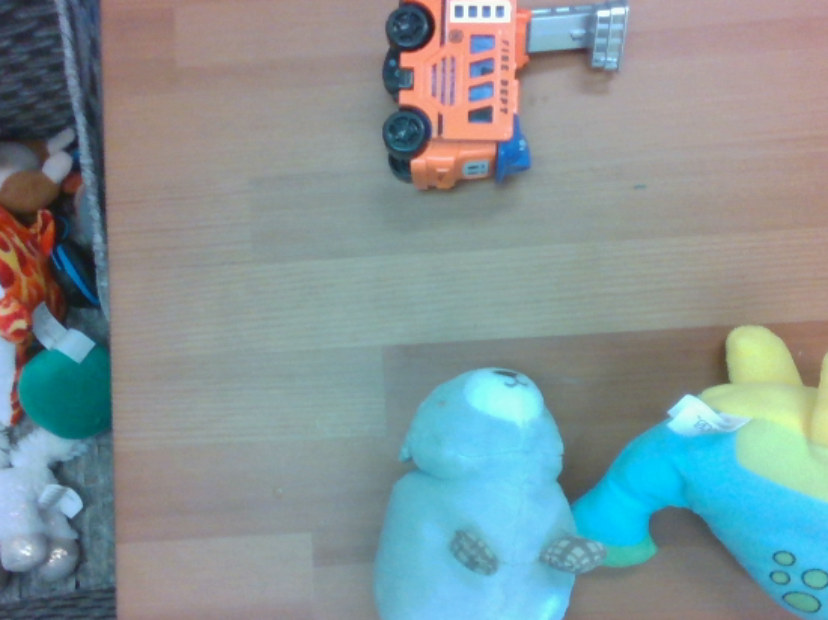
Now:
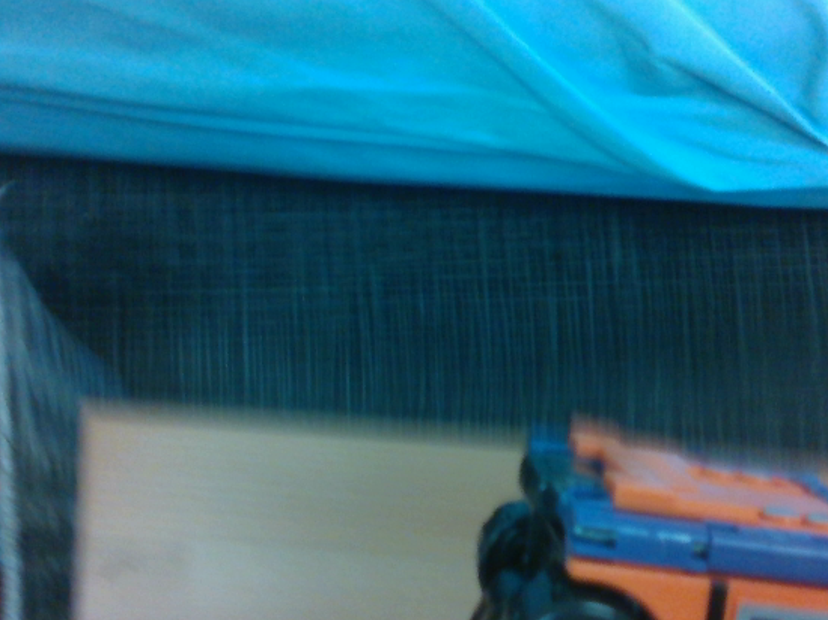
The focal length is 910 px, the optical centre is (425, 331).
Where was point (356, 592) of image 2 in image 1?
[290, 20]
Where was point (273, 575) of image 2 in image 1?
[229, 16]
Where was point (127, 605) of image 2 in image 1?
[131, 49]
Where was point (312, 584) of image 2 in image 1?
[258, 19]
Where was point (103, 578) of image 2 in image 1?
[112, 32]
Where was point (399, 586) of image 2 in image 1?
[322, 12]
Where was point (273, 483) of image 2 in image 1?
out of view
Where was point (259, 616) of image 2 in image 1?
[224, 45]
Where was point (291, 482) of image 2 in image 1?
out of view
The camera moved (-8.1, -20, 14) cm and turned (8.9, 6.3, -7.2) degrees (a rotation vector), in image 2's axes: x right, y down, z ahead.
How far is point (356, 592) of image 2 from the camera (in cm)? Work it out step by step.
Same point in image 1: (290, 20)
Lens distortion: small
With the camera's turn undone = (290, 20) rotated by (-8.9, -6.3, 7.2) degrees = (224, 146)
Shift in y = 146 - 592 = -446 px
Pixels from centre = 146 - 331 = -185 px
Depth = (focal length * move down - pixels from centre * move ahead) / shift = (910 * (-20) - (-185) * 14) / (-446) = (-18200 - (-2590)) / (-446) = -15610 / (-446) = 35.0 cm
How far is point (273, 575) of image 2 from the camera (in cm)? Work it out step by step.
Same point in image 1: (229, 16)
Lens distortion: small
With the camera's turn undone = (229, 16) rotated by (-8.9, -6.3, 7.2) degrees = (164, 133)
Shift in y = 133 - 575 = -442 px
Pixels from centre = 133 - 331 = -198 px
Depth = (focal length * move down - pixels from centre * move ahead) / shift = (910 * (-20) - (-198) * 14) / (-442) = (-18200 - (-2772)) / (-442) = -15428 / (-442) = 34.9 cm
